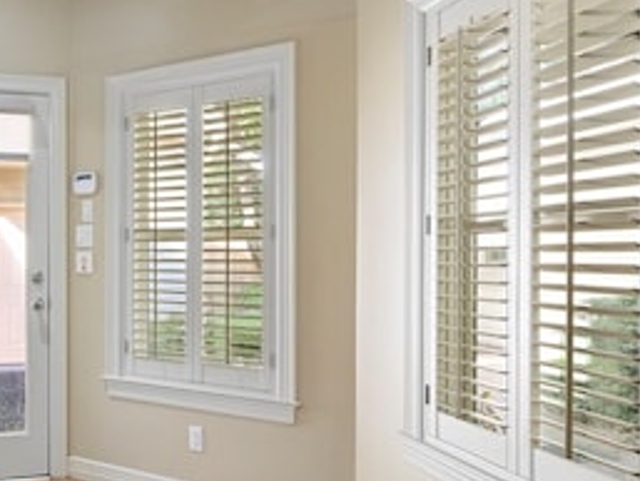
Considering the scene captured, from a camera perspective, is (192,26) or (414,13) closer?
(414,13)

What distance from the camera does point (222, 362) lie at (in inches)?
121

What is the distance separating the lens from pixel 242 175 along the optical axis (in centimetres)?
302

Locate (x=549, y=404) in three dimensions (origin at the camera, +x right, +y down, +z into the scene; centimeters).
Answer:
(57, 43, 196)

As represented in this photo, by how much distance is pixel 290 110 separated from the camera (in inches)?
115

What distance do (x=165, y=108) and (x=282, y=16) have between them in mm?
697

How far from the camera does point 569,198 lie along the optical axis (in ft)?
6.23

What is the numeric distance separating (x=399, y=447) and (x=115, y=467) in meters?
1.55

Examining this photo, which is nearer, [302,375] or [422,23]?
[422,23]

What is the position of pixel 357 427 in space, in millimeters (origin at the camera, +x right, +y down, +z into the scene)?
(122, 763, 2849)

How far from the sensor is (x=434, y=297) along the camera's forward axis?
241cm

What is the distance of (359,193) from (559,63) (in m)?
1.03

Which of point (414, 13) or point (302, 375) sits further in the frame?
point (302, 375)

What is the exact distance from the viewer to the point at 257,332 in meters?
3.01

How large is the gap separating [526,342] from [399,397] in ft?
2.24

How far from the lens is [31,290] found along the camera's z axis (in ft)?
10.6

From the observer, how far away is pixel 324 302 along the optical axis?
115 inches

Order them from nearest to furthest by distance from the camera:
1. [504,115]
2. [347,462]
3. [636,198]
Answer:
[636,198] → [504,115] → [347,462]

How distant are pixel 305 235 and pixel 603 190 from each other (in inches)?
53.2

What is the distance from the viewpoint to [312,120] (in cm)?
292

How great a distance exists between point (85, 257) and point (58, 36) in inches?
46.6

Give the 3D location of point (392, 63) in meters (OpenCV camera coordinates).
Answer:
(0.24, -0.66, 2.62)

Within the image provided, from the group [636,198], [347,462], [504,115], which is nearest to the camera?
[636,198]
